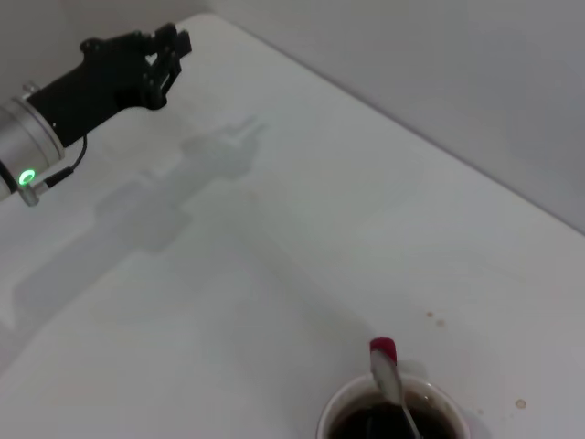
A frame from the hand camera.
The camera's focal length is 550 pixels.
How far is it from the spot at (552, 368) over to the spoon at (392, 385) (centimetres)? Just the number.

14.5

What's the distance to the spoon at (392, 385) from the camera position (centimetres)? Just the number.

31.6

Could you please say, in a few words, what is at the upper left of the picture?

A black robotic gripper

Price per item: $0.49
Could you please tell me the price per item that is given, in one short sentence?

The price per item is $0.49.

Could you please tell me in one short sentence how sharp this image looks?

The image looks slightly soft and grainy.

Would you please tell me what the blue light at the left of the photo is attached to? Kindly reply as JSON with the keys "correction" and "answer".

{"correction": "The light is green, not blue.", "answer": "It is on the grey robot arm."}

